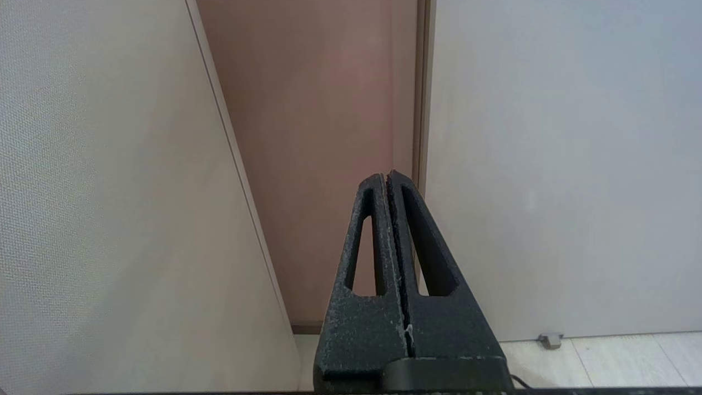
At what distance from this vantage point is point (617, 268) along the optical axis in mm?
693

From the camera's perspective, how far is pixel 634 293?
73.4 centimetres

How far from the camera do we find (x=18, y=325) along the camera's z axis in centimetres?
20.3

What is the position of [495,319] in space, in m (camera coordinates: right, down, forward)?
(0.325, 0.275, 0.802)

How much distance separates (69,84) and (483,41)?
451 mm

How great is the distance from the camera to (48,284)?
0.222 m

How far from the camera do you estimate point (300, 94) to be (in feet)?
1.913

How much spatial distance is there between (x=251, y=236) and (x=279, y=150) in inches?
7.25

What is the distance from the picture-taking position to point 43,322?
0.712 feet

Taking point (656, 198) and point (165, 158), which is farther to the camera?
point (656, 198)

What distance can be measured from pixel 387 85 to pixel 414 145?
105 mm

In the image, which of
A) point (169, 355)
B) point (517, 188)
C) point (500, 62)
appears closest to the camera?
point (169, 355)

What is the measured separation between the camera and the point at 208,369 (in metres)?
0.397

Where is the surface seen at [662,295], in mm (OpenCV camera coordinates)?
(646, 202, 733)

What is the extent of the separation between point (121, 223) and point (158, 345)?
0.116 m

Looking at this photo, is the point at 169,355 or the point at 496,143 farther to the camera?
the point at 496,143

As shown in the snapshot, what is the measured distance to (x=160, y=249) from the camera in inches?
12.92

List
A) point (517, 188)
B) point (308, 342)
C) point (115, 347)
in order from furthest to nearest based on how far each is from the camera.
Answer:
point (308, 342) > point (517, 188) > point (115, 347)

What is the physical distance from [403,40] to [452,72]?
0.087 m

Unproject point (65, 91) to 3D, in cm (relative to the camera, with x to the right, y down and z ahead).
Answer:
(-19.1, -7.0, 24.0)

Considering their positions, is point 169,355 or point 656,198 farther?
point 656,198

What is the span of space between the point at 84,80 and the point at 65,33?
0.030 m

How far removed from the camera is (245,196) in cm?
51.6
